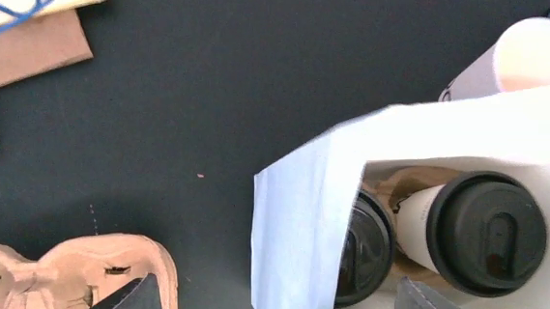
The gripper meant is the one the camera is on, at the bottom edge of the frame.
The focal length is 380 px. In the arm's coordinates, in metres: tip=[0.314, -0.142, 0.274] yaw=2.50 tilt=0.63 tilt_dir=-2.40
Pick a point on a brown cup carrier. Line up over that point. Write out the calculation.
Brown cup carrier: pixel (20, 298)
Going straight down, the gripper lands at: (242, 252)
Gap right in the picture ~ -0.164 m
Gap up in the picture ~ -0.033 m
Picture right, in the arm's axes = (cos(yaw), sin(yaw)) = (cos(2.50), sin(2.50)) = (-0.801, 0.598)
Picture up, in the arm's axes = (-sin(yaw), cos(yaw)) = (-0.598, -0.801)
Move = gap right * picture right + gap up * picture up = -0.164 * (-0.801, 0.598) + (-0.033) * (-0.598, -0.801) = (0.151, -0.072) m
Goal = tip + move = (0.314, -0.142) + (0.151, -0.072) = (0.465, -0.214) m
Distance to move = sqrt(0.151**2 + (-0.072)**2) = 0.167 m
Lined up before the move (within 0.02 m)? 0.167 >= 0.02, so no
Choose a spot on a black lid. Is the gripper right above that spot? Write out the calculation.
Black lid: pixel (486, 226)
Going straight down, the gripper lands at: (242, 252)
Gap right in the picture ~ 0.155 m
Gap up in the picture ~ 0.023 m
Picture right, in the arm's axes = (cos(yaw), sin(yaw)) = (cos(2.50), sin(2.50)) = (-0.801, 0.598)
Picture up, in the arm's axes = (-sin(yaw), cos(yaw)) = (-0.598, -0.801)
Move = gap right * picture right + gap up * picture up = 0.155 * (-0.801, 0.598) + 0.023 * (-0.598, -0.801) = (-0.138, 0.074) m
Goal = tip + move = (0.314, -0.142) + (-0.138, 0.074) = (0.176, -0.068) m
Distance to move = sqrt((-0.138)**2 + 0.074**2) = 0.157 m
Lined up (within 0.02 m)? 0.157 >= 0.02, so no
